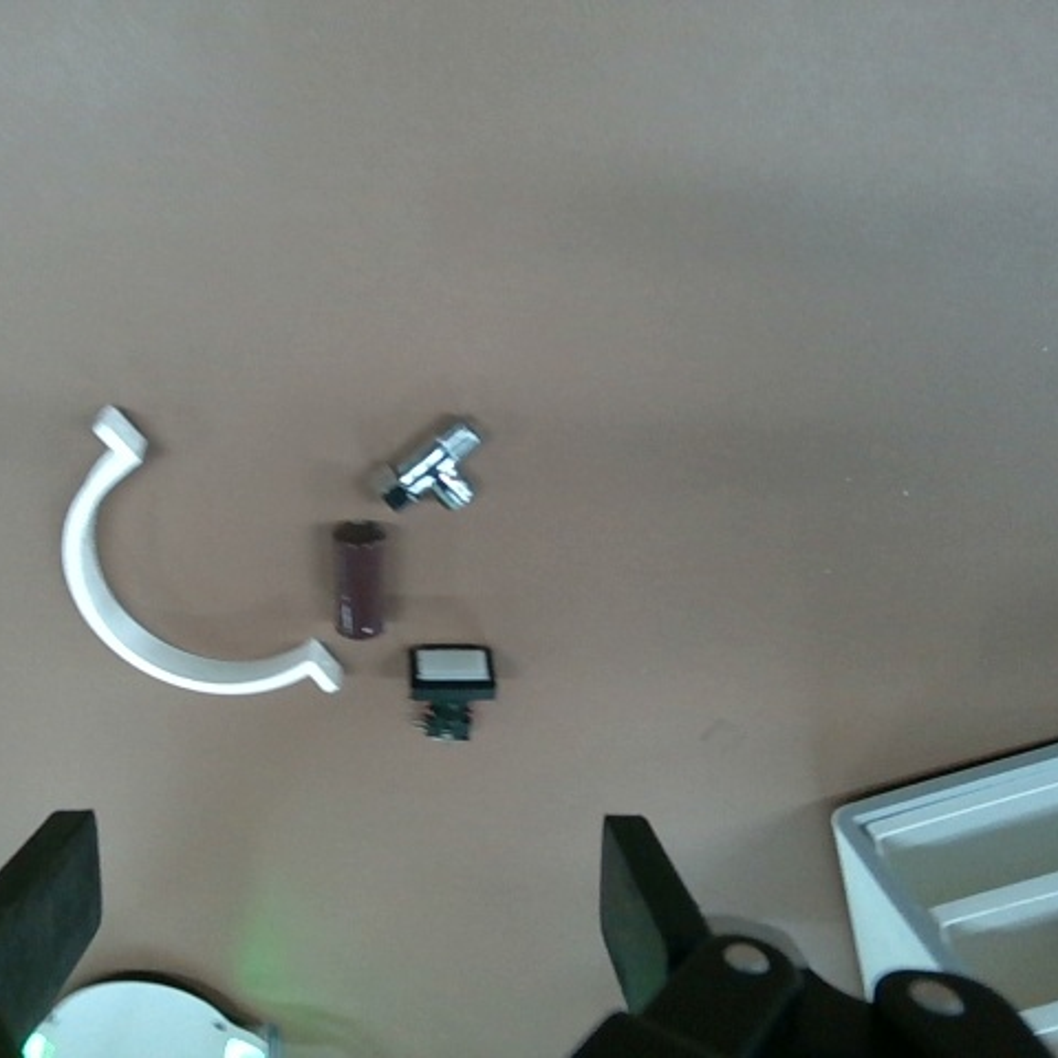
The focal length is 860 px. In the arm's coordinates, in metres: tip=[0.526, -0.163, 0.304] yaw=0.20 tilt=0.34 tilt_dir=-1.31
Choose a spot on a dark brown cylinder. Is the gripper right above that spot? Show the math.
Dark brown cylinder: pixel (360, 541)
Where the gripper would land: (370, 413)
Error right in the image ≈ -0.007 m
Error up in the image ≈ -0.064 m
Image right, in the arm's axes = (cos(yaw), sin(yaw)) = (cos(0.20), sin(0.20)) = (0.980, 0.199)
Image up, in the arm's axes = (-sin(yaw), cos(yaw)) = (-0.199, 0.980)
Move = error right · image right + error up · image up = -0.007 · (0.980, 0.199) + (-0.064) · (-0.199, 0.980) = (0.006, -0.064) m
Goal = tip + move = (0.526, -0.163) + (0.006, -0.064) = (0.532, -0.227) m
Length of the move = √(0.006² + (-0.064)²) = 0.064 m
Lined up (within 0.02 m)? 0.064 ≥ 0.02, so no
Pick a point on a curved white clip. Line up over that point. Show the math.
Curved white clip: pixel (135, 644)
Where the gripper would land: (370, 413)
Error right in the image ≈ -0.139 m
Error up in the image ≈ -0.130 m
Image right, in the arm's axes = (cos(yaw), sin(yaw)) = (cos(0.20), sin(0.20)) = (0.980, 0.199)
Image up, in the arm's axes = (-sin(yaw), cos(yaw)) = (-0.199, 0.980)
Move = error right · image right + error up · image up = -0.139 · (0.980, 0.199) + (-0.130) · (-0.199, 0.980) = (-0.110, -0.155) m
Goal = tip + move = (0.526, -0.163) + (-0.110, -0.155) = (0.416, -0.318) m
Length of the move = √((-0.110)² + (-0.155)²) = 0.190 m
Already lined up (within 0.02 m)? 0.190 ≥ 0.02, so no
